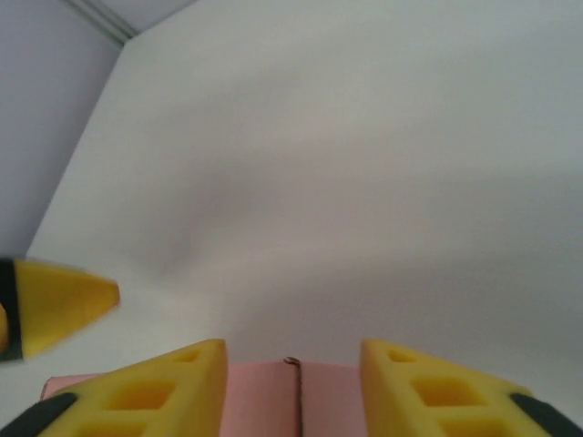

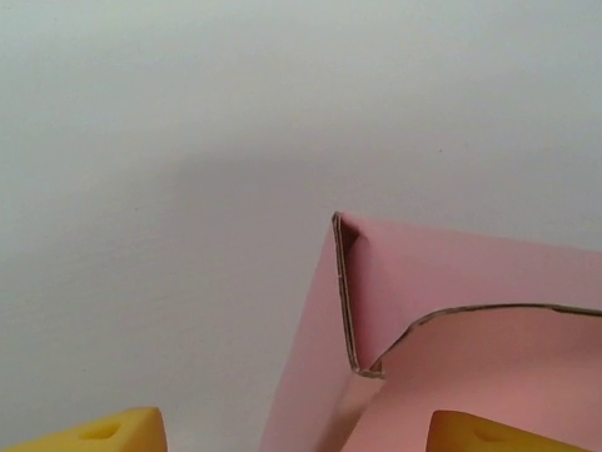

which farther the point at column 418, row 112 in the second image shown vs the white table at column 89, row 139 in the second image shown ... point at column 418, row 112 in the second image shown
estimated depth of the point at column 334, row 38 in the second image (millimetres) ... 307
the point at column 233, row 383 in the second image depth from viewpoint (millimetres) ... 208
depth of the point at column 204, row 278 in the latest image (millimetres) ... 225
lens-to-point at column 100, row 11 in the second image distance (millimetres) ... 273
